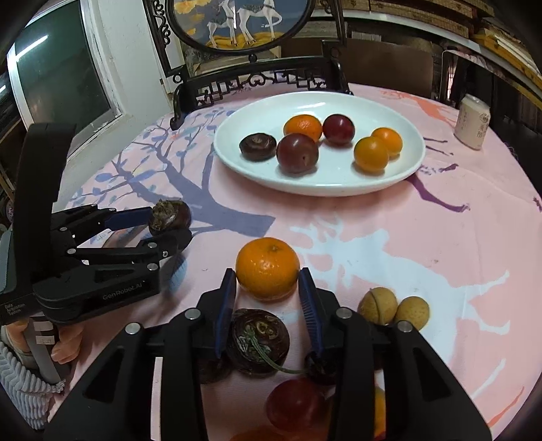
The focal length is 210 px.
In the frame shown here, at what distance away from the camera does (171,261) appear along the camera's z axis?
0.166 m

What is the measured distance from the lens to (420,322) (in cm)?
8.7

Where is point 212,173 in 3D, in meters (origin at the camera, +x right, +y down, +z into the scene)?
(-0.067, -0.056, 0.237)

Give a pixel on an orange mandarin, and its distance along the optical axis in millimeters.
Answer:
(267, 268), 115 millimeters

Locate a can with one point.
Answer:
[473, 126]

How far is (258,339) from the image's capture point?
0.092 m

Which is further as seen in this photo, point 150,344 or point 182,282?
point 182,282

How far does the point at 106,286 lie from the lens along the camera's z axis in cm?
8.1

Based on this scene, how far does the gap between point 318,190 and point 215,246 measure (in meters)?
0.094

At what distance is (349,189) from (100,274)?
6.74 inches

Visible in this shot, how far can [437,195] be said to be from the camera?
164 millimetres

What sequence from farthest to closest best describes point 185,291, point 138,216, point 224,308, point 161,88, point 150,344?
point 161,88 > point 138,216 > point 185,291 > point 224,308 > point 150,344

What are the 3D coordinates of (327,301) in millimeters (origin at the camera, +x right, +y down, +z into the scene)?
(27, 37, 89)

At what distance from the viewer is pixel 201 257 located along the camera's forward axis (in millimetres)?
164

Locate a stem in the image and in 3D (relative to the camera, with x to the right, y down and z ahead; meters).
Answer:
[268,360], at (0.000, 0.068, 0.086)

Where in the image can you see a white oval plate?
(237, 163)

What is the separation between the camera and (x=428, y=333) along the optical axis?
9.3 cm

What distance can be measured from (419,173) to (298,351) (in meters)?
0.220

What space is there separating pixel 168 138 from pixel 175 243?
30.5cm

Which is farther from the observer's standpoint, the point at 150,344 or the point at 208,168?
the point at 208,168

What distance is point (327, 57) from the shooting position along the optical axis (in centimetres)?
32.8

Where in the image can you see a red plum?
(294,407)
